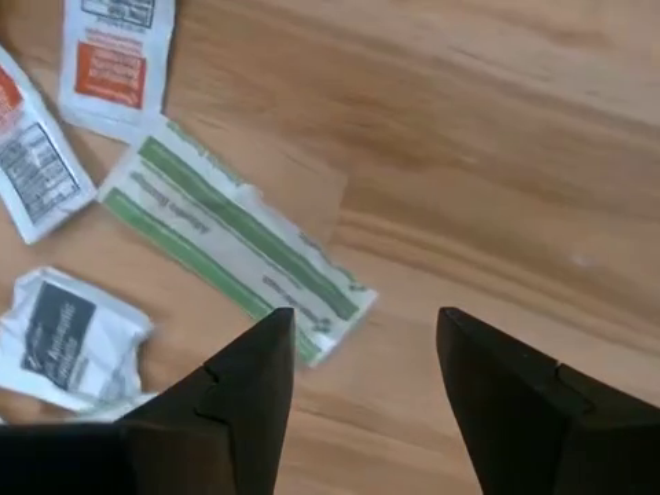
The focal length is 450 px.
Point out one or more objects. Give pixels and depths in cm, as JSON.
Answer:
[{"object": "green-striped strip", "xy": [231, 237], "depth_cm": 14.1}]

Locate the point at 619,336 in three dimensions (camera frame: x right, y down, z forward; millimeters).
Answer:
(91, 28, 138)

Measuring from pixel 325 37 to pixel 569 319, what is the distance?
11.3 cm

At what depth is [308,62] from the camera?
0.128 m

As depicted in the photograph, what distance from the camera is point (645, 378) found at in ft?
0.460

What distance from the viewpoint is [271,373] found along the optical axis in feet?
0.259

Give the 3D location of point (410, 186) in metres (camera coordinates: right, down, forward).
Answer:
(0.024, -0.018, 0.133)

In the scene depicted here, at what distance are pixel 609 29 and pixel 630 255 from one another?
64 mm

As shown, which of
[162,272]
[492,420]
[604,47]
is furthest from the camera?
[162,272]

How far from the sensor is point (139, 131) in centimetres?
13.6

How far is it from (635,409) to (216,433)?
0.182ft

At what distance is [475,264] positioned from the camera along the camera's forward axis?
137 millimetres

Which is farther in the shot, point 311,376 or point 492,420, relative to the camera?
point 311,376

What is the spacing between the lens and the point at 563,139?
0.414 ft

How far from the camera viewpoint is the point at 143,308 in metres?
0.151

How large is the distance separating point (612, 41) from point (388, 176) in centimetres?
7.0

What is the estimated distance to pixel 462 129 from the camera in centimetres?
12.8

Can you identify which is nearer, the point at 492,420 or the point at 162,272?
the point at 492,420
